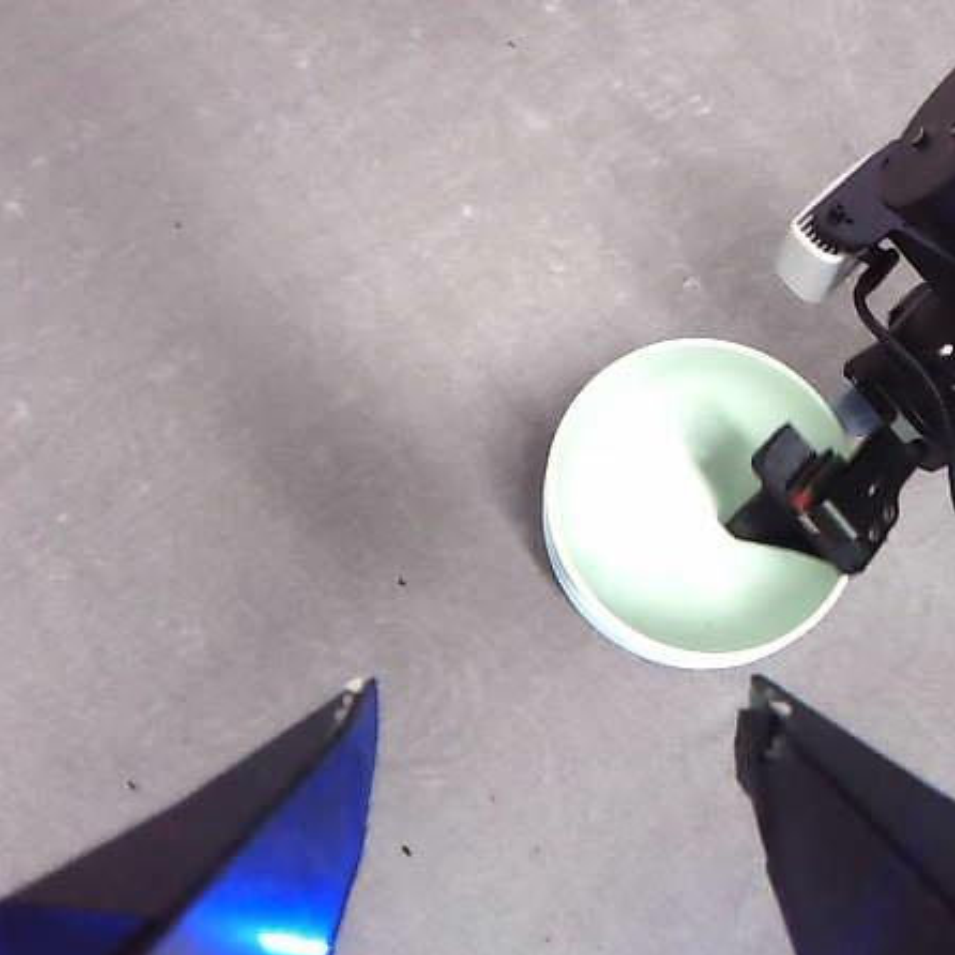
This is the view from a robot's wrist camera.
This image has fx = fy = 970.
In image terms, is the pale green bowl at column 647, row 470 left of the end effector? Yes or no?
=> No.
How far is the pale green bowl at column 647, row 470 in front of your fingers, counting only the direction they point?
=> 33.1 centimetres.
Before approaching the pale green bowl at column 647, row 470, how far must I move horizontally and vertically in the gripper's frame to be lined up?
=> 4.1 centimetres right and 7.1 centimetres down.
